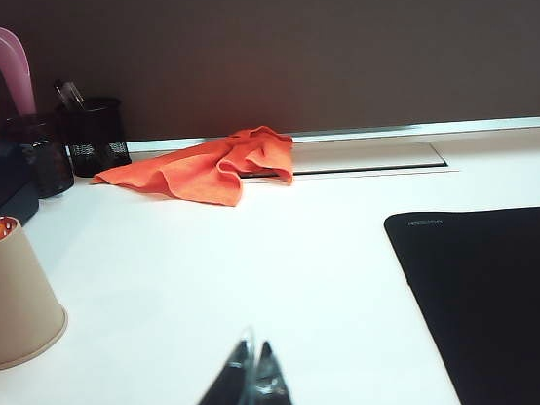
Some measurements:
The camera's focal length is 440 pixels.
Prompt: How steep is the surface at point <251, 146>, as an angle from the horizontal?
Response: 7 deg.

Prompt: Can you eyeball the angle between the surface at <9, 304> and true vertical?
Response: 10 deg.

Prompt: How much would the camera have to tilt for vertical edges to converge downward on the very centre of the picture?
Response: 63 deg.

